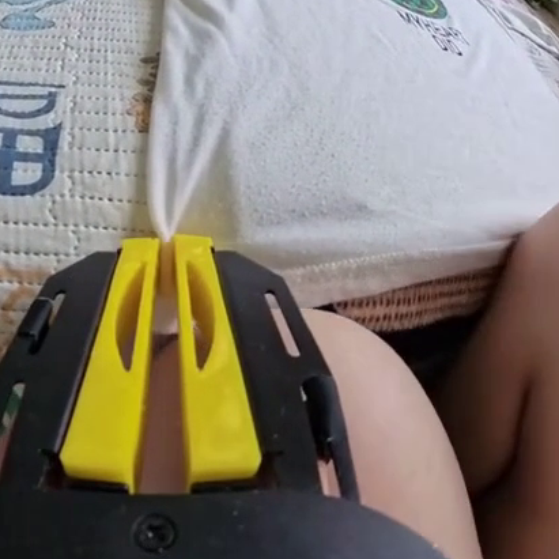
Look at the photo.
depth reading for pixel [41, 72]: 22.4 cm.
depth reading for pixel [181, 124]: 23.9 cm.
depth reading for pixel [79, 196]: 20.0 cm.
